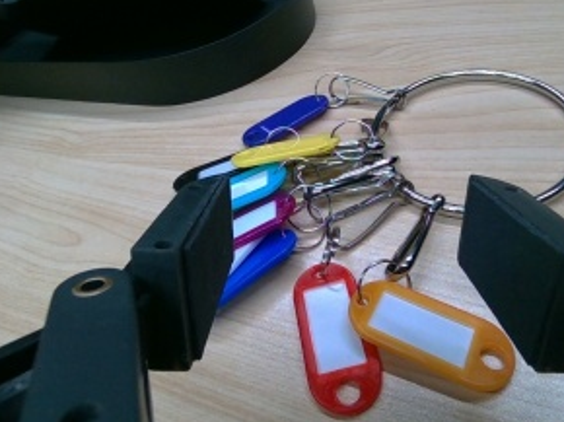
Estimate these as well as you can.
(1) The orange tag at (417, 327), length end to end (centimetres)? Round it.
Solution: Approximately 5cm
